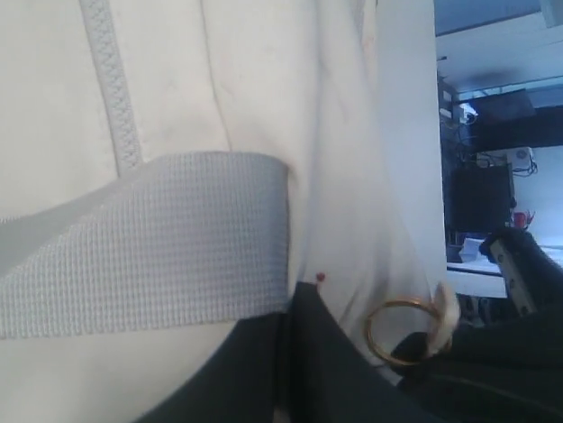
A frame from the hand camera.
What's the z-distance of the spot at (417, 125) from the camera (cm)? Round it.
Roughly 72 centimetres
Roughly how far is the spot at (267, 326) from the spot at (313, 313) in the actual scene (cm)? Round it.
Roughly 1 centimetre
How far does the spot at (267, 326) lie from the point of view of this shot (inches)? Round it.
Roughly 4 inches
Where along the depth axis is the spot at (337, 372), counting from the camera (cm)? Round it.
Roughly 8 centimetres
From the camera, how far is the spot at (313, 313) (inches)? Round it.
Roughly 4 inches
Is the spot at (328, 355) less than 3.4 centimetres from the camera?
No
